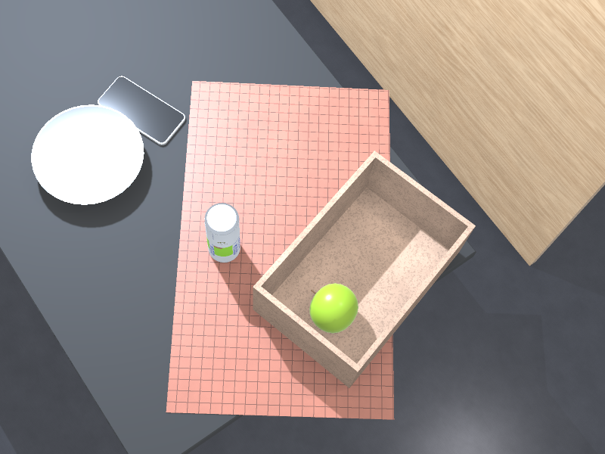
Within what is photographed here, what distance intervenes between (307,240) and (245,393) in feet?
0.847

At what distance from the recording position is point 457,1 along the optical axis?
1791mm

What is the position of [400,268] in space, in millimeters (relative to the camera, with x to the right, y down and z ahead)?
(163, 69, 1467)

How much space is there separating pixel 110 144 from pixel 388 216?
495 millimetres

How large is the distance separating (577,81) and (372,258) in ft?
1.676

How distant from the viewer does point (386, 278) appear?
1458 millimetres

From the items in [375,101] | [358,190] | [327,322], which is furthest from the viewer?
[375,101]

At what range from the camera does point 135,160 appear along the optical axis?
4.901 feet

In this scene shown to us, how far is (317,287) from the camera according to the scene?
1.447 meters

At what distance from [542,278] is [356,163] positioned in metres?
0.814

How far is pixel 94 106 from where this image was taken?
1.509 meters

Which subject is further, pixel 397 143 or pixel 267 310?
pixel 397 143

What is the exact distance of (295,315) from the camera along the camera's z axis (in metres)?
1.306

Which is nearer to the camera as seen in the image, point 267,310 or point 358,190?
point 267,310

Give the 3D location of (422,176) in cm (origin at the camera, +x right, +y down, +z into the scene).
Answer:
(30.3, -12.7, 222.7)

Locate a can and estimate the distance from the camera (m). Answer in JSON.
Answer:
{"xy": [222, 232], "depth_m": 1.335}

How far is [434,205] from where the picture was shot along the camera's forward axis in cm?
139.7

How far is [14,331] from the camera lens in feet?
6.651
